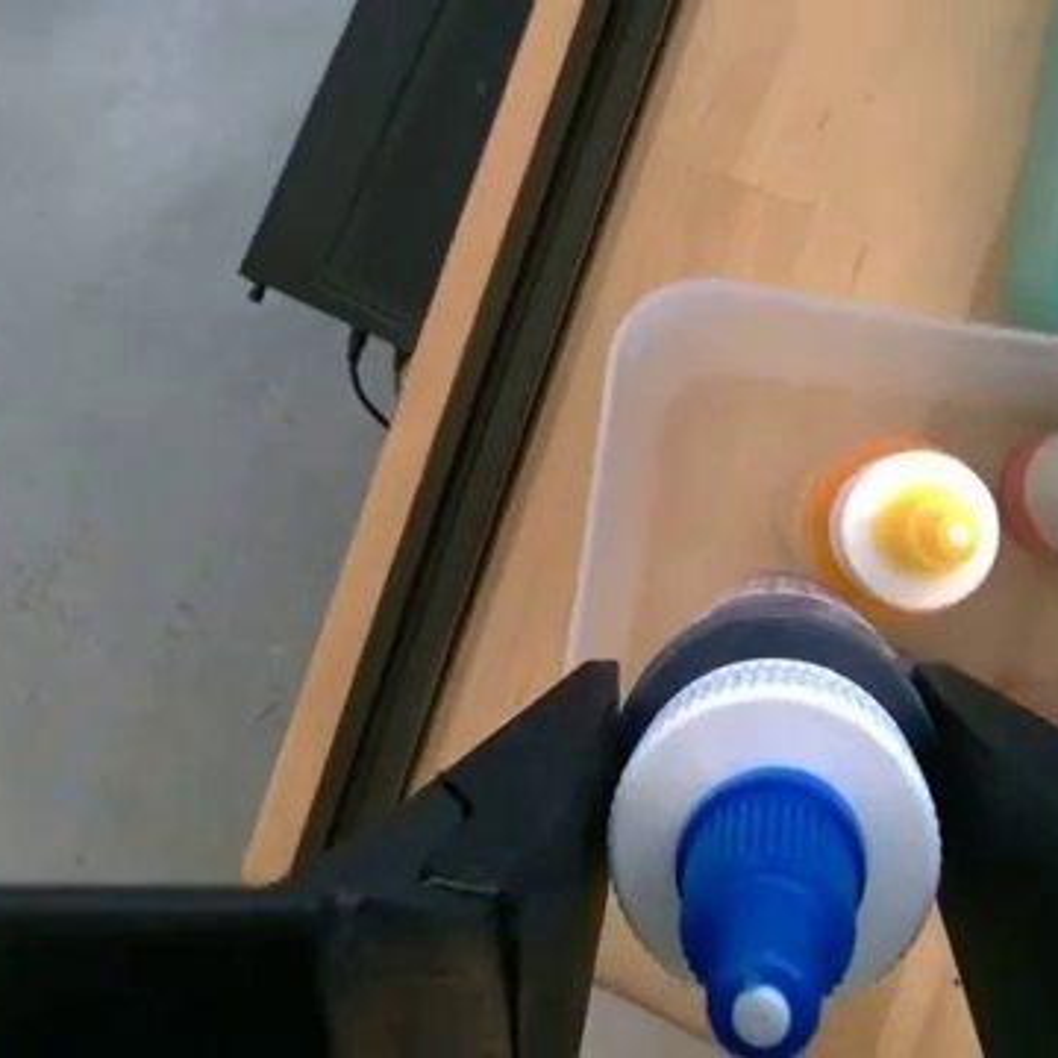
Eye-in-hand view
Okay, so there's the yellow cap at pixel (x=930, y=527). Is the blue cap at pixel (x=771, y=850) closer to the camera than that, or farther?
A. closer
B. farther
A
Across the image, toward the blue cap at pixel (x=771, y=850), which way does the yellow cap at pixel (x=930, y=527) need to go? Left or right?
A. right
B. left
B
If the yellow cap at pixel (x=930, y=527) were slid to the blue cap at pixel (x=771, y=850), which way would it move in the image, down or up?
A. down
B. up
A
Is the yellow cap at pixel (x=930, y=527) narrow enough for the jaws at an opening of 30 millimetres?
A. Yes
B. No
A
